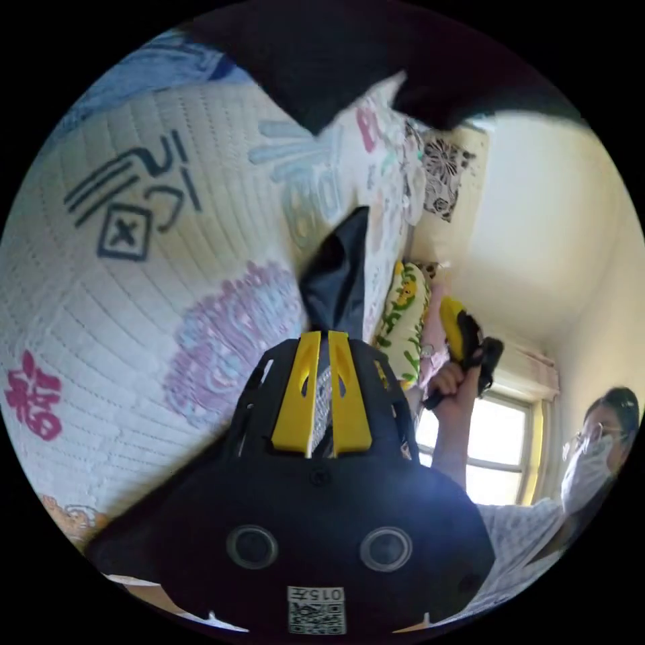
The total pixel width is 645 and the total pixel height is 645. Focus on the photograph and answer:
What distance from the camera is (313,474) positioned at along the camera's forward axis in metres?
0.047

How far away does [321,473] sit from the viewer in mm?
47

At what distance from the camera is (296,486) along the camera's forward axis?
0.043 meters
